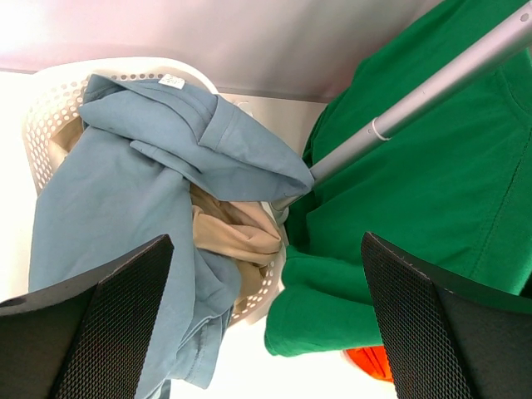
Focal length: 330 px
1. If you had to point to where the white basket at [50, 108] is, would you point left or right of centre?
Left
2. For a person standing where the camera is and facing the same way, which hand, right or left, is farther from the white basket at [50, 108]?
Right
